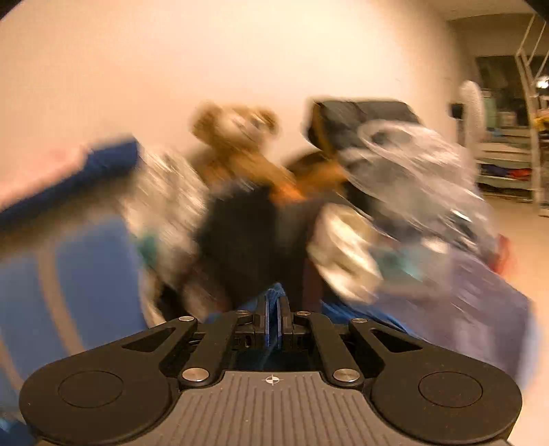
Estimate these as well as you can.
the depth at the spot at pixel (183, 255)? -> Its depth is about 42.0 cm.
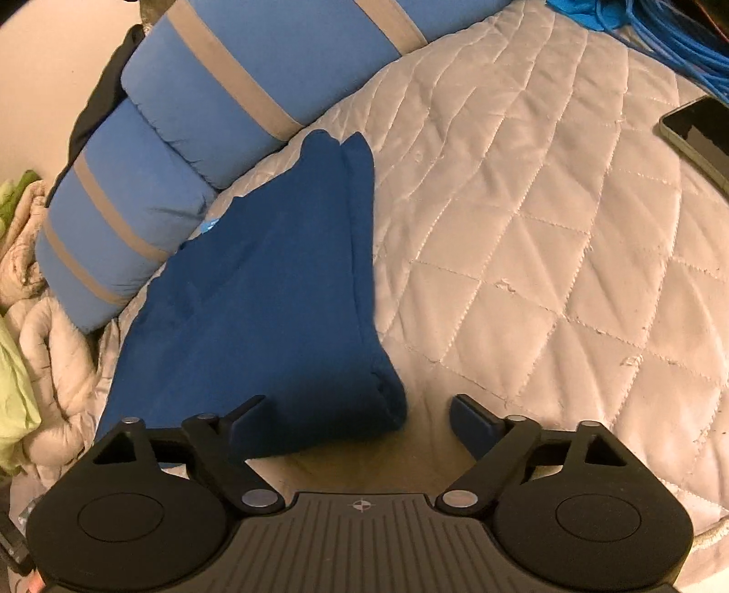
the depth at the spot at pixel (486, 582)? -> Its depth is about 3.6 cm.
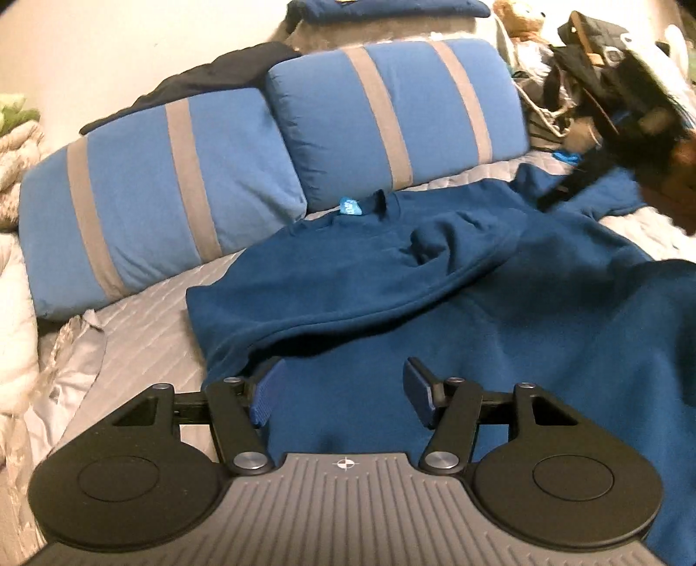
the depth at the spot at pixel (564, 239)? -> Its depth is about 31.4 cm.
